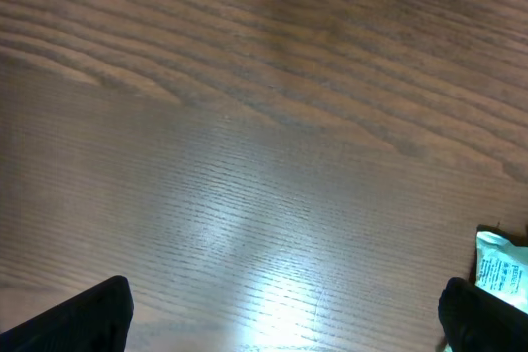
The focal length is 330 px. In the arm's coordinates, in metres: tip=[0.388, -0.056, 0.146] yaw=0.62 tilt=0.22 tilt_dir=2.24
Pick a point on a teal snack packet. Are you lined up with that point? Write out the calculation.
Teal snack packet: at (522, 276)
Going straight down, the gripper lands at: (283, 176)
Offset right in the picture ≈ 0.170 m
Offset up in the picture ≈ -0.063 m
Picture right, in the arm's axes = (cos(yaw), sin(yaw)) = (cos(0.62), sin(0.62)) = (0.814, 0.581)
Picture up, in the arm's axes = (-sin(yaw), cos(yaw)) = (-0.581, 0.814)
Move = offset right × picture right + offset up × picture up = 0.170 × (0.814, 0.581) + (-0.063) × (-0.581, 0.814) = (0.175, 0.047) m
Goal = tip + move = (0.388, -0.056) + (0.175, 0.047) = (0.563, -0.009) m
Length of the move = √(0.175² + 0.047²) = 0.181 m
Lined up (within 0.02 m)? 0.181 ≥ 0.02, so no
